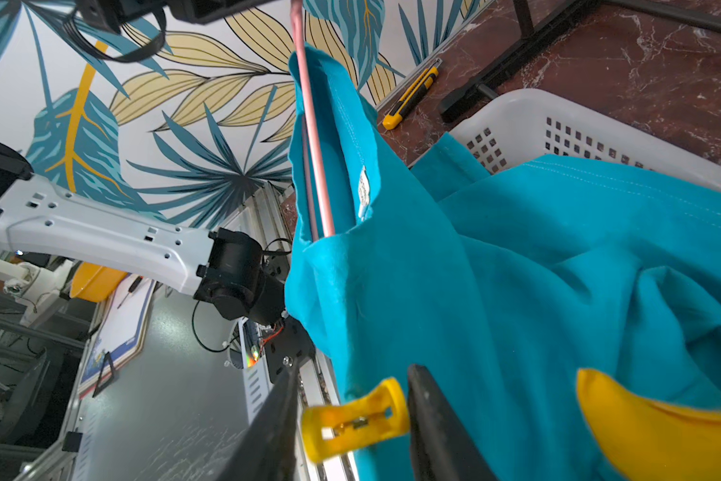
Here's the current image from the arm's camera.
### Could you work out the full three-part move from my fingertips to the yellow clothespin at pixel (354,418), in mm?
right by 1, down by 8, back by 5

